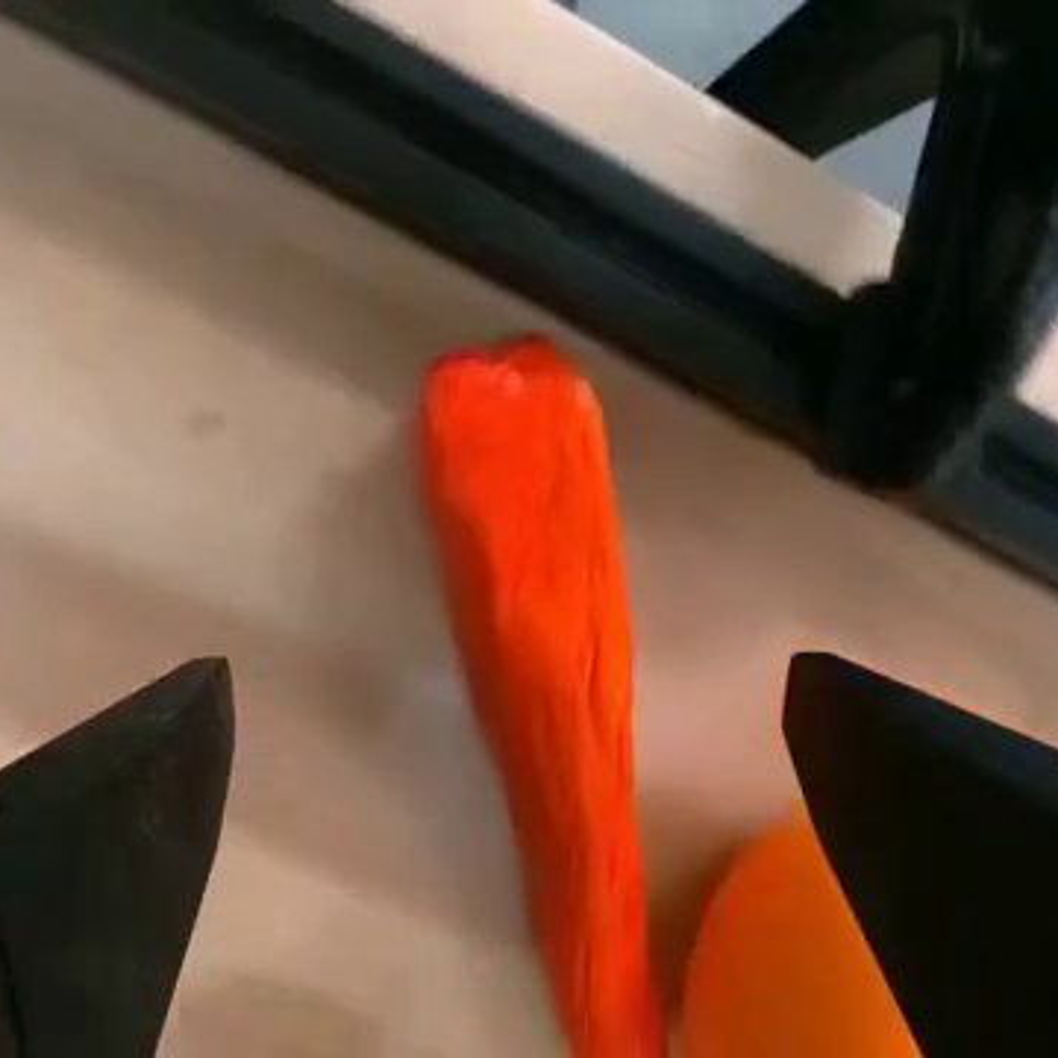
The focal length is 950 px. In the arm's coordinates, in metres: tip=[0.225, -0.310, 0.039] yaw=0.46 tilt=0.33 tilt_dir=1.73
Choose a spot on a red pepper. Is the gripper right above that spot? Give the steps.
Red pepper: at (539, 683)
Spot straight below the gripper: (482, 643)
Offset right in the picture ≈ 0.009 m
Offset up in the picture ≈ -0.005 m
Picture right, in the arm's axes = (cos(yaw), sin(yaw)) = (cos(0.46), sin(0.46)) = (0.896, 0.444)
Picture up, in the arm's axes = (-sin(yaw), cos(yaw)) = (-0.444, 0.896)
Move = offset right × picture right + offset up × picture up = 0.009 × (0.896, 0.444) + (-0.005) × (-0.444, 0.896) = (0.010, 0.000) m
Goal = tip + move = (0.225, -0.310) + (0.010, 0.000) = (0.235, -0.310) m
Length of the move = √(0.010² + 0.000²) = 0.010 m
Lined up (within 0.02 m)? 0.010 < 0.02, so yes
